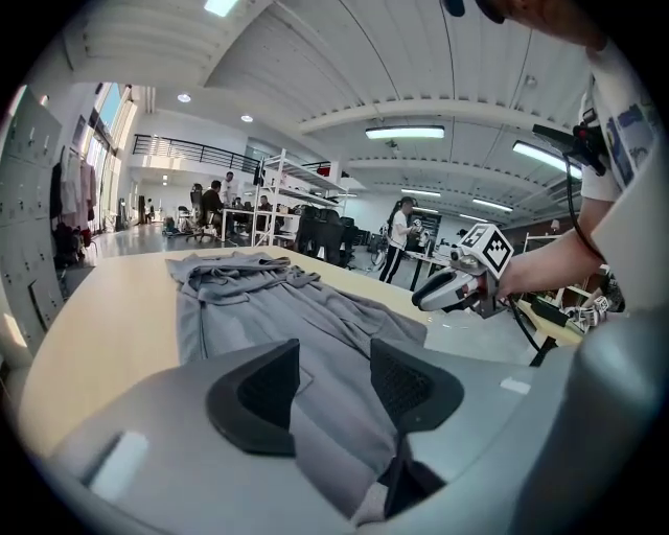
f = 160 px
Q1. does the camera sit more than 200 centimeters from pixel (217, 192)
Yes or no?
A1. yes

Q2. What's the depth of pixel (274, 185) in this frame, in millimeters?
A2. I'd say 2251 millimeters.

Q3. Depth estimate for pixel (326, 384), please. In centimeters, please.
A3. I'd say 18.0 centimeters.

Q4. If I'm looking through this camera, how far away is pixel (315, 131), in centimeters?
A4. Maybe 264.4 centimeters.

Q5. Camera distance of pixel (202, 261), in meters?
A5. Its depth is about 0.508 meters.

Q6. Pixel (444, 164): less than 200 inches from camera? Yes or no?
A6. yes

